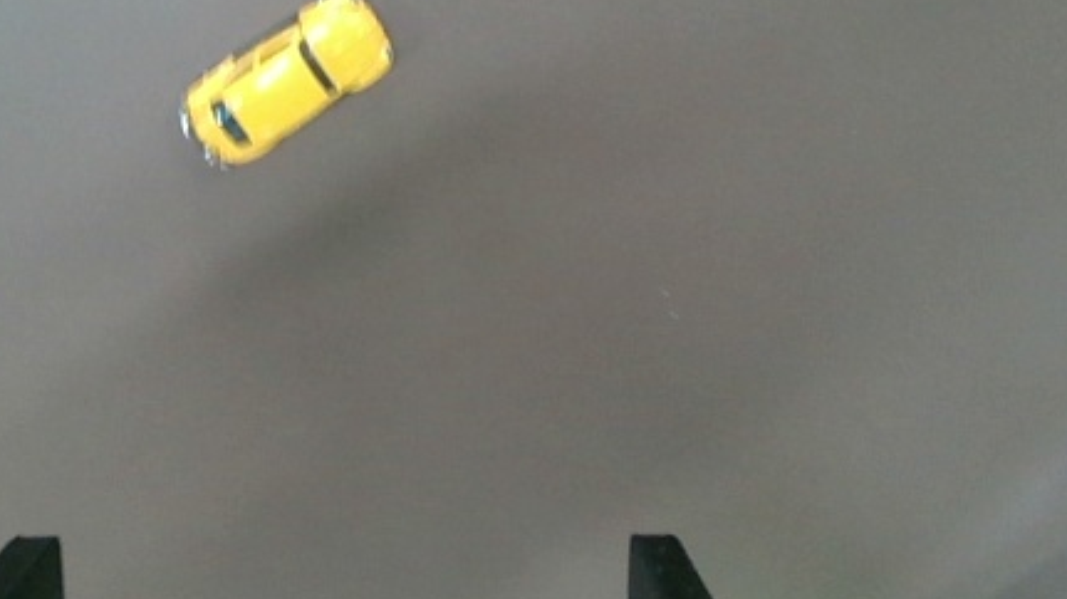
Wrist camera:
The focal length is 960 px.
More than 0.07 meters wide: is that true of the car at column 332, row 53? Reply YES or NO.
NO
